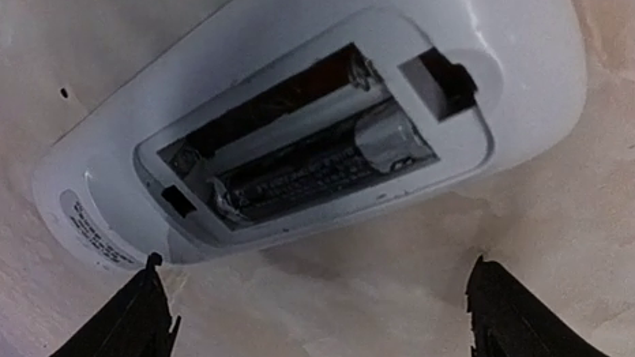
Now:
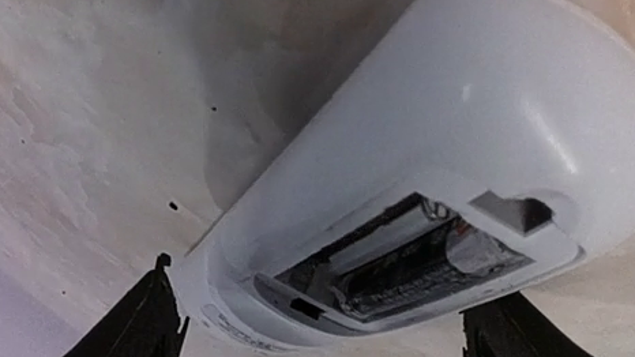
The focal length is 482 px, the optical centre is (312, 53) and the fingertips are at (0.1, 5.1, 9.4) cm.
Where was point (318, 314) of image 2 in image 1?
[187, 211]
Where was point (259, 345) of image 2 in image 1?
[106, 252]
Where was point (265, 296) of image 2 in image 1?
[139, 175]
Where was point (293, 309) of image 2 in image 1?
[163, 199]
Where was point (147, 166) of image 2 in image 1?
[51, 41]
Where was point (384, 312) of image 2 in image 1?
[263, 215]
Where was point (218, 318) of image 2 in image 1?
[73, 209]
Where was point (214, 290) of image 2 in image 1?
[83, 168]
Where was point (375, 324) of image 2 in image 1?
[245, 233]
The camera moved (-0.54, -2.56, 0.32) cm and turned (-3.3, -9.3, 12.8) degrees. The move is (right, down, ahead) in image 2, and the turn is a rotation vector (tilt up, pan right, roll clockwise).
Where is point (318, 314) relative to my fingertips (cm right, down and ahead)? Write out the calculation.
Same point in image 1: (187, 211)
Lens distortion: too large to triangulate
Depth by eye ≈ 9.0 cm
Right of the camera ≈ 0.1 cm
Down from the camera ≈ 5.4 cm
From the fingertips = (right, down, depth) − fingertips = (0.1, 5.4, 9.0) − (0.1, 5.1, 9.4) = (0.0, 0.3, -0.4) cm
Would the fingertips close on that exact spot? yes
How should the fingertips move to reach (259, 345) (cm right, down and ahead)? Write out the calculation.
Same point in image 1: (106, 252)
Lens distortion: too large to triangulate
Depth by eye ≈ 10.9 cm
Right of the camera ≈ -1.4 cm
Down from the camera ≈ 7.6 cm
From the fingertips = (right, down, depth) − fingertips = (-1.4, 7.6, 10.9) − (0.1, 5.1, 9.4) = (-1.5, 2.5, 1.5) cm
Would the fingertips close on that exact spot? no
